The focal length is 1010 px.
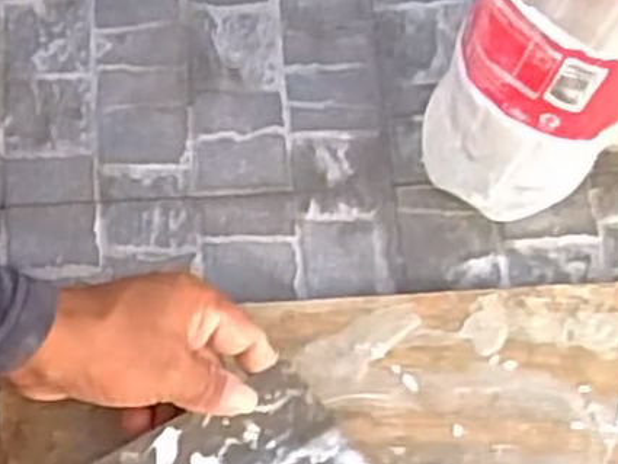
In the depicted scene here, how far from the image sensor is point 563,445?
586 mm

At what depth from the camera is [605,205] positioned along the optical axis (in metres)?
0.656

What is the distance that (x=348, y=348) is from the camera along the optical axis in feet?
1.930

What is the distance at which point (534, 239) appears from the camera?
642 millimetres

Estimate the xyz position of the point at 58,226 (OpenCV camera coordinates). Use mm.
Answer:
(-154, -4, 610)

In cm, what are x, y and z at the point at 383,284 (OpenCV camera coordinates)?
(4.3, 3.2, 61.6)

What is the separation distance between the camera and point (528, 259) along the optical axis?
63.5cm

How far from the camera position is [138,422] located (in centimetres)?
51.0

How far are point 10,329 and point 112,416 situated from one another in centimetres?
15.4

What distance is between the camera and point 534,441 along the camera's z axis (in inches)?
23.03

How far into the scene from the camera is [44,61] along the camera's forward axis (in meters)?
0.651

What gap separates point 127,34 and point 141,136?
0.074 m

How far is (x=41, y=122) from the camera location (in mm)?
634

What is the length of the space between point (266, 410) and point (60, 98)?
10.15 inches

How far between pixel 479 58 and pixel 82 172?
0.256 m

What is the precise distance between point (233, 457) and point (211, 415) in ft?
0.084

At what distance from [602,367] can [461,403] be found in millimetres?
85

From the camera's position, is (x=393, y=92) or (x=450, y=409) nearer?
(x=450, y=409)

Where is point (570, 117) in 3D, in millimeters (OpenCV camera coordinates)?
(118, -52, 494)
